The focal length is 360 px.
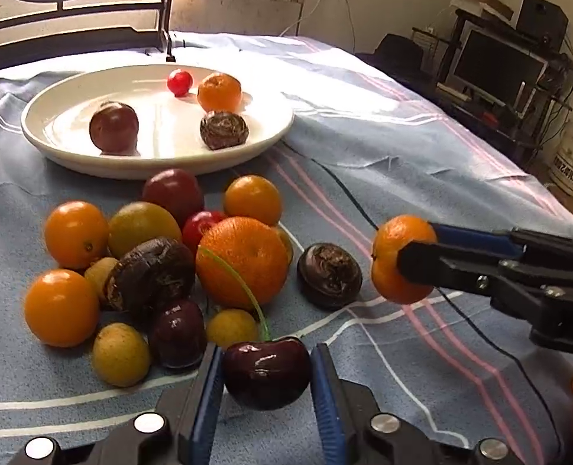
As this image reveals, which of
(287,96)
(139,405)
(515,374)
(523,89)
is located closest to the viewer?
(139,405)

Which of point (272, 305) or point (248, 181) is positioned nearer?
point (272, 305)

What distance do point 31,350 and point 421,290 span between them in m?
0.188

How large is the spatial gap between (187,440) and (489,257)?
0.129 metres

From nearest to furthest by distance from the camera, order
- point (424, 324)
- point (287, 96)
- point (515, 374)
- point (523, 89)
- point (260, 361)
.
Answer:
point (260, 361)
point (515, 374)
point (424, 324)
point (287, 96)
point (523, 89)

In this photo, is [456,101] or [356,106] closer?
[356,106]

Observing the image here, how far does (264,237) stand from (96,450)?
0.116m

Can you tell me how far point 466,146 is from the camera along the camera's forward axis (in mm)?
479

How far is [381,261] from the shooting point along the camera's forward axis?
16.6 centimetres

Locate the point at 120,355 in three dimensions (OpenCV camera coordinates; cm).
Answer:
(-6.7, 4.9, 12.9)

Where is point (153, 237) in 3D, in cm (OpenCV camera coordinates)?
(-6.7, 0.2, 17.6)

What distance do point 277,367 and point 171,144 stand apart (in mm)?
246

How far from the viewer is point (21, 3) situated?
2.470 ft

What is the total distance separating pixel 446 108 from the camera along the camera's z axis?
1.118m

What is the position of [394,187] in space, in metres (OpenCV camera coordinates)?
(0.100, -0.043, 0.327)

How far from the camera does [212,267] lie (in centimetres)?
15.8

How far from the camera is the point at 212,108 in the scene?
34.5cm

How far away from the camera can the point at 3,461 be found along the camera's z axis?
8.9 cm

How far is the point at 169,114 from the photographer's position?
0.347m

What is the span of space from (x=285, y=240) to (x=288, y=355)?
0.106m

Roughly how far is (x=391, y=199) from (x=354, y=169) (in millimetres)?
50

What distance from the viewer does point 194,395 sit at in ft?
0.283

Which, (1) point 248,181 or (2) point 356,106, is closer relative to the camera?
(1) point 248,181
